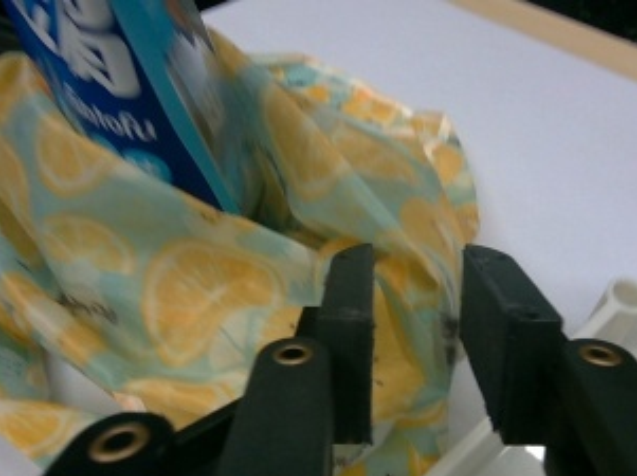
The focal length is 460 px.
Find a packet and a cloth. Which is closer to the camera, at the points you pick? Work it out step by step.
Packet: at (121, 53), depth ≈ 11.3 cm
Cloth: at (136, 284), depth ≈ 15.9 cm
Compare the depths: 11.3 < 15.9
Answer: packet
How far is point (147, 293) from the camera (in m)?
0.159
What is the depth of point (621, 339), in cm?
18.9
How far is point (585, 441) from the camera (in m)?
0.058
